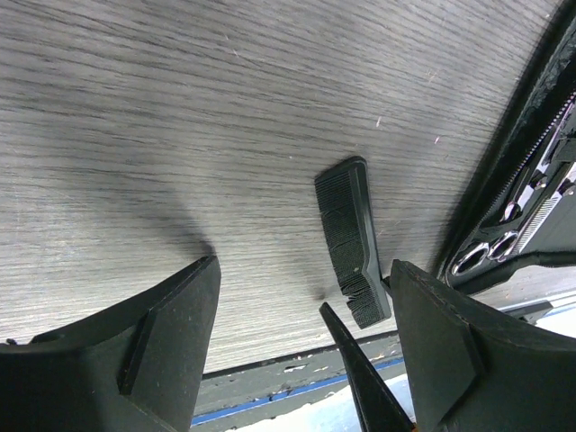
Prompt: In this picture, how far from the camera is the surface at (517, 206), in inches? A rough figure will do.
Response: 8 inches

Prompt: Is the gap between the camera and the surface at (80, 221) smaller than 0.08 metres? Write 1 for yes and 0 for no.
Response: 0

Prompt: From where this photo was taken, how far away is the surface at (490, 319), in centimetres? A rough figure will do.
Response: 8 centimetres

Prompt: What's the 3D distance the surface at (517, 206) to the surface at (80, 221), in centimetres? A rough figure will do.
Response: 21 centimetres

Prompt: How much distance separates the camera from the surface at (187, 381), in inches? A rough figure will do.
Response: 4 inches

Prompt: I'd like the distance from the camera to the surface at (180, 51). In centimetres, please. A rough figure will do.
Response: 9 centimetres

